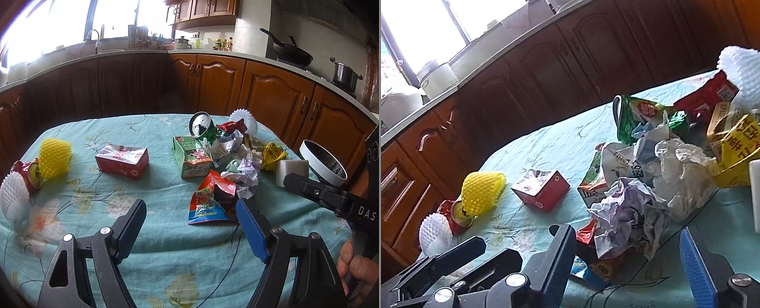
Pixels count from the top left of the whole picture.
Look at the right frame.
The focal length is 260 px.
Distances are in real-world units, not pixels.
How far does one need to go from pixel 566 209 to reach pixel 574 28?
1285 mm

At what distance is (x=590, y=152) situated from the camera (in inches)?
15.58

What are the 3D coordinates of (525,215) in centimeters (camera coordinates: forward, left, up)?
(36.0, 6.6, -8.7)

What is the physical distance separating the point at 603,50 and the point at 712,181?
53.77 inches

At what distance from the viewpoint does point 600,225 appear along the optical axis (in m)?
0.18

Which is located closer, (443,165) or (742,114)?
(742,114)

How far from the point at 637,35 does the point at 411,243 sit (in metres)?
1.47

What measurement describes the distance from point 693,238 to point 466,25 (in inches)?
91.78

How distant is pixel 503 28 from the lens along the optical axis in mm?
1764

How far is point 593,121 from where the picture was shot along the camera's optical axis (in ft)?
1.62

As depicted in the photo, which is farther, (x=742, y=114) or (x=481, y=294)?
(x=742, y=114)

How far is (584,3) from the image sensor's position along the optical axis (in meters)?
1.27

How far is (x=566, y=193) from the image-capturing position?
1.124 feet

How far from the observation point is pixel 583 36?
53.62 inches

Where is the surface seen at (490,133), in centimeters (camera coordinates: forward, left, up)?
(160.3, 52.1, 13.4)

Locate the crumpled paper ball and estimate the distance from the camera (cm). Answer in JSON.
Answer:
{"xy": [629, 216], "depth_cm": 17.3}

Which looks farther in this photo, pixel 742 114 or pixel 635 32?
pixel 635 32

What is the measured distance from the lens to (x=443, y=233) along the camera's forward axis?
0.41 metres
